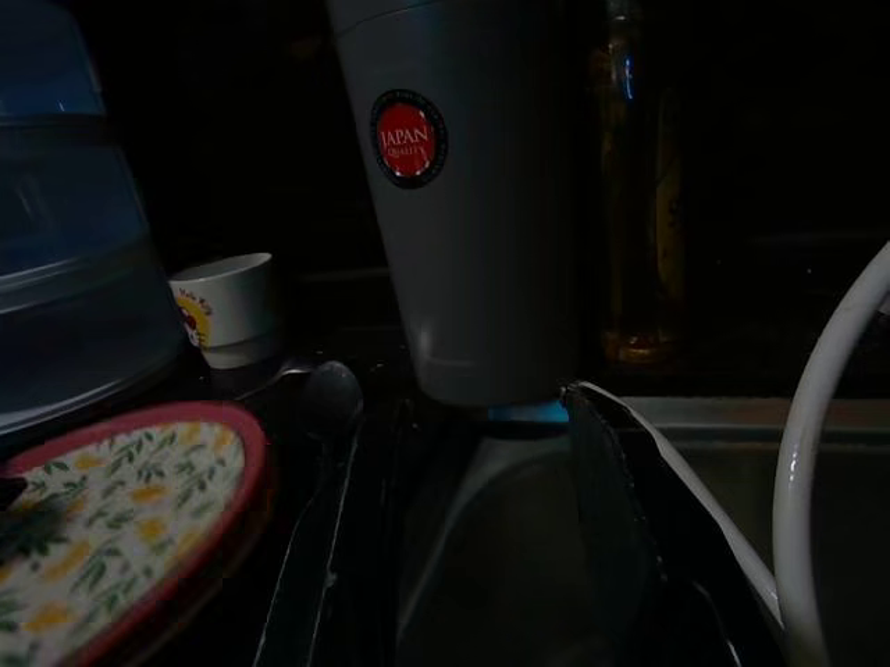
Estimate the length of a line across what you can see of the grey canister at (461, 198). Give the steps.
Actual size ≈ 11.3 cm
Endpoints: (375, 207), (574, 187)
Size in the image = √((574 − 375)² + (207 − 187)²) = 200 px
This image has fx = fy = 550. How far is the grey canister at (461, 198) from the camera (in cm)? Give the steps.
Depth = focal length × actual size / size in the image = 550 × 11.3 / 200 = 31.1 cm
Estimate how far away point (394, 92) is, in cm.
27.6
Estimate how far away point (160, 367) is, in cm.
46.5
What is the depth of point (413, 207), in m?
0.296
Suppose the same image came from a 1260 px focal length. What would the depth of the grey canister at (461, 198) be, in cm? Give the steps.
Depth = focal length × actual size / size in the image = 1260 × 11.3 / 200 = 71.2 cm
